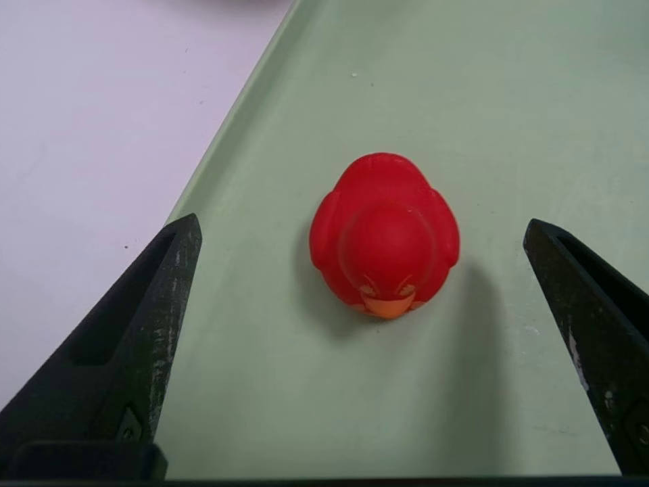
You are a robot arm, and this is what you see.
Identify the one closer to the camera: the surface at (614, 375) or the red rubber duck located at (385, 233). the surface at (614, 375)
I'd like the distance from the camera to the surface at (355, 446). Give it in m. 0.134 m
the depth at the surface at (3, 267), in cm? 16.9 cm
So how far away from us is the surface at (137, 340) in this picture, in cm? 8.0 cm
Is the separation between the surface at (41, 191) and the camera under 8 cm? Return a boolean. false
